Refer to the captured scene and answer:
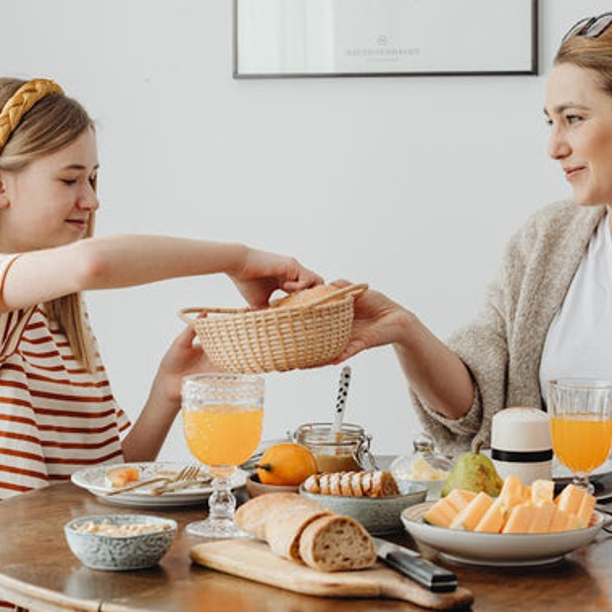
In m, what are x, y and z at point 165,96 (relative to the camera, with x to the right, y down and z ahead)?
(-0.32, -0.48, 2.89)

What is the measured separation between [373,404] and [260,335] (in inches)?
46.4

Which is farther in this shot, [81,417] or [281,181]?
[281,181]

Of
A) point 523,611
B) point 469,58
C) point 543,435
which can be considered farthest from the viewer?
point 469,58

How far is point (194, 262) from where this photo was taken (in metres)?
1.75

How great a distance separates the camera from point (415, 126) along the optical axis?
276 centimetres

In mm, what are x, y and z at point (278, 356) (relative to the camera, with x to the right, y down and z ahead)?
(-36, 67, 1688)

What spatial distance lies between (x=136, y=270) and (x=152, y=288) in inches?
49.7

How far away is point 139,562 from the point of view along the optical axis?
1.31m

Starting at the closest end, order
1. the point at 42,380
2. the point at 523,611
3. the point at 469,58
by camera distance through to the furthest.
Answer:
the point at 523,611 → the point at 42,380 → the point at 469,58

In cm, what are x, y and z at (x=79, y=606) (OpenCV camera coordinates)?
(-21, 28, 121)

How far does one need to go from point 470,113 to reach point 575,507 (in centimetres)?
152

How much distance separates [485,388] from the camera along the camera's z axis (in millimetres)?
2268

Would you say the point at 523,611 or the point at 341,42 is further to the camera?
the point at 341,42

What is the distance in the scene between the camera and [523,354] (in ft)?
7.44

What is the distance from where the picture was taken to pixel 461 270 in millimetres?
2750

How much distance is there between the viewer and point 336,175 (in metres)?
2.81

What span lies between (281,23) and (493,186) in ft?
1.95

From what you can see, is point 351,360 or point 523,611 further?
point 351,360

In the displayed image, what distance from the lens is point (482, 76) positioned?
107 inches

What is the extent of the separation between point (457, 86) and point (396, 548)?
1.63m

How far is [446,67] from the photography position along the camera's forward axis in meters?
2.73

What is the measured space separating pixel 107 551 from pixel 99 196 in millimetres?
1712
